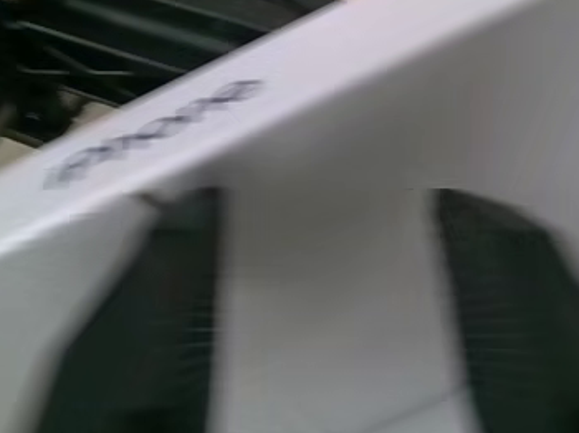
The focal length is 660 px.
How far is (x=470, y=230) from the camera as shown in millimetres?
85

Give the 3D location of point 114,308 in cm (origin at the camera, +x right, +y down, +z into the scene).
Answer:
(-1.9, 1.0, 7.0)

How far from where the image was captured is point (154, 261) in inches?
2.90

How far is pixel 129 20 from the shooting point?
114 mm

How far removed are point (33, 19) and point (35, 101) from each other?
21mm

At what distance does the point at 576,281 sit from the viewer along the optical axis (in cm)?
7.4

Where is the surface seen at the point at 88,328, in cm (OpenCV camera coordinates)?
(-2.1, 1.2, 6.9)

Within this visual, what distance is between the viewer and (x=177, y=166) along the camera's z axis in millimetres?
82

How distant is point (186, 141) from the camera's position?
0.272 ft

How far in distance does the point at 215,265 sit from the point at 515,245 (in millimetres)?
36

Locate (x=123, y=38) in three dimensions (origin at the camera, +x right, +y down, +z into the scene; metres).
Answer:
(-0.030, -0.032, 0.113)

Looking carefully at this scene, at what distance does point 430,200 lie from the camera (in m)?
0.079

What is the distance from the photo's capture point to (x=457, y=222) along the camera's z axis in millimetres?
87

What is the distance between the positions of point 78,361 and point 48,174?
0.031 meters

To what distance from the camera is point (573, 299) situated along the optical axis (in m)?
0.071

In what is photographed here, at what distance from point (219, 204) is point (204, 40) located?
0.148 feet
